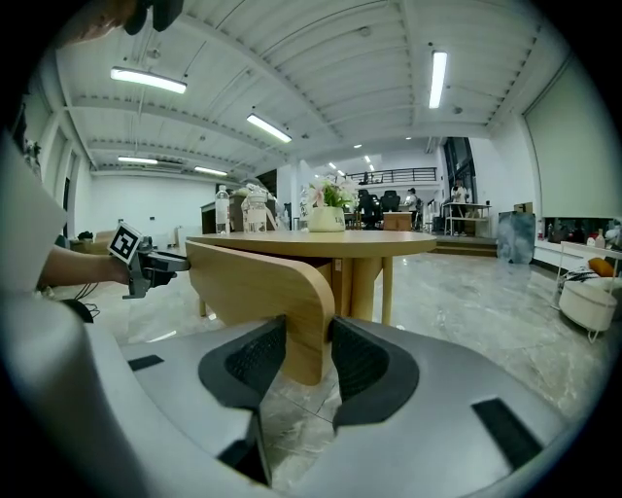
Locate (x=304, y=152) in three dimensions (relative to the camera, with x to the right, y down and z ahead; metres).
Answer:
(-0.191, -2.816, 3.979)

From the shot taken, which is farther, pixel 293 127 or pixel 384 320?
pixel 293 127

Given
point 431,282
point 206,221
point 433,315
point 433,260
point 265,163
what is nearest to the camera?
point 433,315

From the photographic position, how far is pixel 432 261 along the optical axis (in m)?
1.715

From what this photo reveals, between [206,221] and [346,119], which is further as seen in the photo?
[346,119]

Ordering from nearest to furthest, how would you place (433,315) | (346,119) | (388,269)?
(388,269)
(433,315)
(346,119)

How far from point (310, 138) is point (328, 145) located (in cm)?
52.1

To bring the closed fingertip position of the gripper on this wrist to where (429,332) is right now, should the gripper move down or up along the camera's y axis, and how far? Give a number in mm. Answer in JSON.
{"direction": "down", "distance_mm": 347}

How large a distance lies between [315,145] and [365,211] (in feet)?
7.851

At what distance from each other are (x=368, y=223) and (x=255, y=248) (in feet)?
14.217

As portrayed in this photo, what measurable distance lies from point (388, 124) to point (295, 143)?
8.092 feet

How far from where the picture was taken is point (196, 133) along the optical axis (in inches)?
99.23

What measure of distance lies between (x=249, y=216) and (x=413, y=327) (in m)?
0.923

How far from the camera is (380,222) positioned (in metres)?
4.233

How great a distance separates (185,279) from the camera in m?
1.213

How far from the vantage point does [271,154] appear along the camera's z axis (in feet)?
12.897

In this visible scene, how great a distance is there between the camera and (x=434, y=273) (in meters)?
1.225

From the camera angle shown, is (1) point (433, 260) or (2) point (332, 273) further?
(1) point (433, 260)

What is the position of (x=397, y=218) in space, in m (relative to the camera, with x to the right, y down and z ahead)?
(1.796, -0.565, 2.745)

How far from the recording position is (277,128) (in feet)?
8.417

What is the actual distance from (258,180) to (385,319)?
6327mm

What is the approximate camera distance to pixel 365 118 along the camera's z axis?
8.216ft

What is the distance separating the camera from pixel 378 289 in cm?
104.5

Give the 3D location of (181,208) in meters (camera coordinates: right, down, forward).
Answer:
(-4.783, -1.367, 4.280)

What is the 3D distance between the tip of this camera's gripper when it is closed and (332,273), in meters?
0.097

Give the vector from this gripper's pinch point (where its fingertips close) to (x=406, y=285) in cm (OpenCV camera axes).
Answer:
(78.5, 27.1, 94.1)

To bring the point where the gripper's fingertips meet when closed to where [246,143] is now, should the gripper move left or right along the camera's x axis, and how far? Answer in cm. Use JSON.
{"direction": "left", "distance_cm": 165.8}
